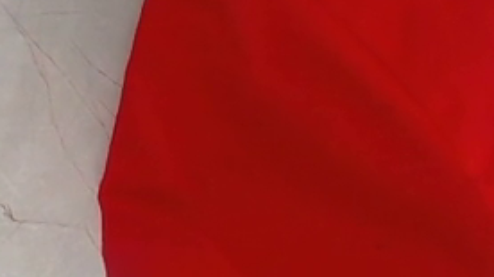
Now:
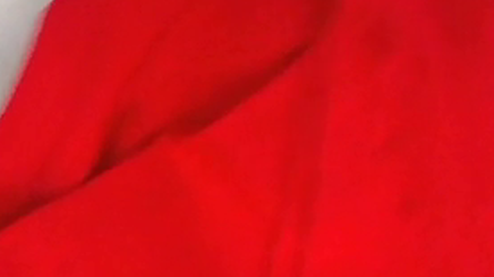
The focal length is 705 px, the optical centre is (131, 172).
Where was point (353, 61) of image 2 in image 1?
out of view
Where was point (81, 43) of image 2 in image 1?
out of view
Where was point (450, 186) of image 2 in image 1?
out of view
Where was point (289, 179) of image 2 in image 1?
out of view
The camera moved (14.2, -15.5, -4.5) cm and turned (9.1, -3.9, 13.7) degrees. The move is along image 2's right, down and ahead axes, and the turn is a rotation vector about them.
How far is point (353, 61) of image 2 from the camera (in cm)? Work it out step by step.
Match in image 1: out of view, so can't triangulate
Depth: about 21.9 cm
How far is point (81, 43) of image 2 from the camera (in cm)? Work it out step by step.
Match in image 1: out of view, so can't triangulate
Depth: about 20.6 cm
